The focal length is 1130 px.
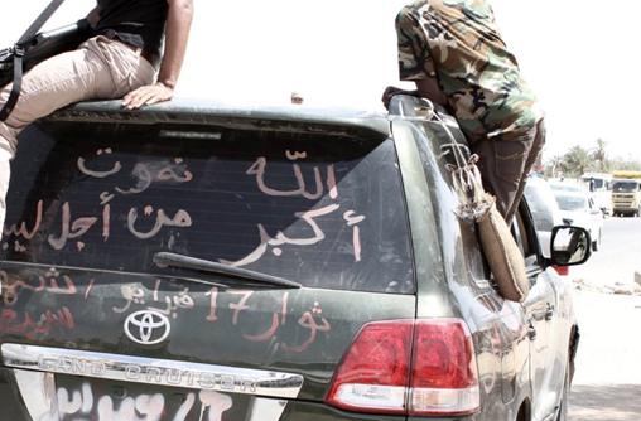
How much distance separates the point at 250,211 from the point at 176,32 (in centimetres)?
101

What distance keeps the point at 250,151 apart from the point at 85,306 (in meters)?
0.67

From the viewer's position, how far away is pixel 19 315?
10.8 ft

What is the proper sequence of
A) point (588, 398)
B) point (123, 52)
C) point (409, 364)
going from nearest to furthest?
point (409, 364) < point (123, 52) < point (588, 398)

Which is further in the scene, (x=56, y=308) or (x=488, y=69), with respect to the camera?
(x=488, y=69)

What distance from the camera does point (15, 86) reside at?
3509 mm

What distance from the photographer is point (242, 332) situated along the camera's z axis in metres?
3.12

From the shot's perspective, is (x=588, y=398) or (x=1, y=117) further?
(x=588, y=398)

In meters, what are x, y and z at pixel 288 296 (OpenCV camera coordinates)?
(-0.09, 0.24, 3.16)

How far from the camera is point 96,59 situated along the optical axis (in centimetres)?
373

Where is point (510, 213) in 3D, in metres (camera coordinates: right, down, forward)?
(0.78, 0.01, 4.69)

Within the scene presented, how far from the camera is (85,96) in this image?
3661 mm

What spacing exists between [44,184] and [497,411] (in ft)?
5.12

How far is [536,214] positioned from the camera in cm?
1143

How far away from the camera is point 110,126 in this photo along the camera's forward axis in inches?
139

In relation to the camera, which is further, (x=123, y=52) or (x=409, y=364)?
(x=123, y=52)

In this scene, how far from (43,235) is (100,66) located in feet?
2.09

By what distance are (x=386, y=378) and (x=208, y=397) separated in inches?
19.6

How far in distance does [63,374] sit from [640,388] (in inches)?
324

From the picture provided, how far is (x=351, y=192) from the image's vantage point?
3.29 m

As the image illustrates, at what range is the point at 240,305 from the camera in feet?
10.4

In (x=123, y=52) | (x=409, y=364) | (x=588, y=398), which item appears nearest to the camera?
(x=409, y=364)

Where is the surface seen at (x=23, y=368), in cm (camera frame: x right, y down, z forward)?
(-87, 46, 324)
